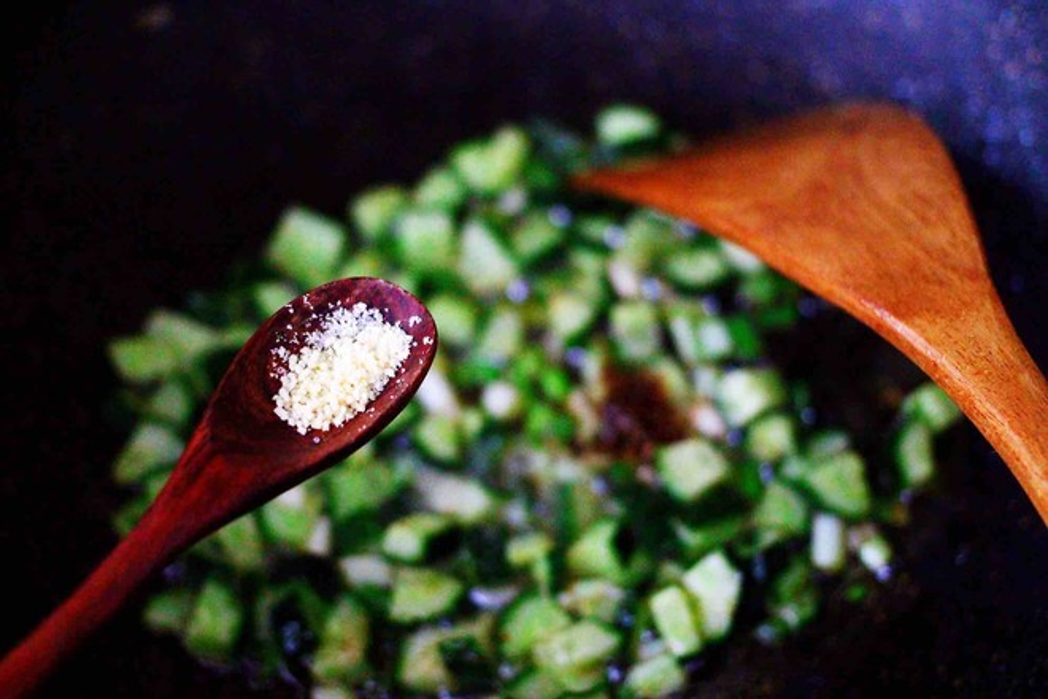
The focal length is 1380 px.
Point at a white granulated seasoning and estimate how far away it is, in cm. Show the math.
Position in the image: (339, 369)
Opposite edges: (280, 418), (399, 323)
Apparent size = sqrt((399 - 280)^2 + (418 - 323)^2) = 152 px
Actual size: about 2.5 cm
Depth = focal length * actual size / apparent size = 1380 * 2.5 / 152 = 22.7 cm
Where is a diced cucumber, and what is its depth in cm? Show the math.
Position in the image: (713, 593)
Opposite edges: (710, 553), (718, 637)
Apparent size = sqrt((718 - 710)^2 + (637 - 553)^2) = 84 px
Actual size: about 1.5 cm
Depth = focal length * actual size / apparent size = 1380 * 1.5 / 84 = 24.6 cm
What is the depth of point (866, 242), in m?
0.248
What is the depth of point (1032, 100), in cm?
27.5
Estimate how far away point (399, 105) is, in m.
0.324
